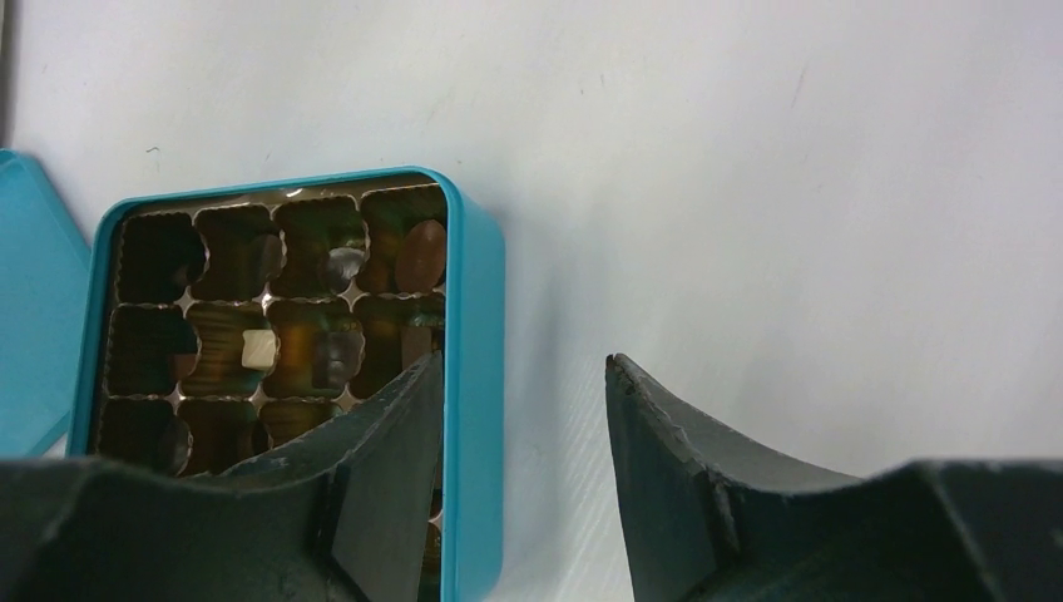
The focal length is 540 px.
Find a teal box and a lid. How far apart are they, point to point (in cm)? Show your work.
Teal box: pixel (201, 295), depth ≈ 25.0 cm
Lid: pixel (41, 243), depth ≈ 33.8 cm
Difference across the image ≈ 15.8 cm
Depth difference = 33.8 - 25.0 = 8.8 cm
Distance = √(difference across the image² + depth difference²) = √(15.8² + 8.8²) = 18.1 cm
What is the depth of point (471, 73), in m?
0.279
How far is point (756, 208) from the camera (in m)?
0.233
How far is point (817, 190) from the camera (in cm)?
22.8
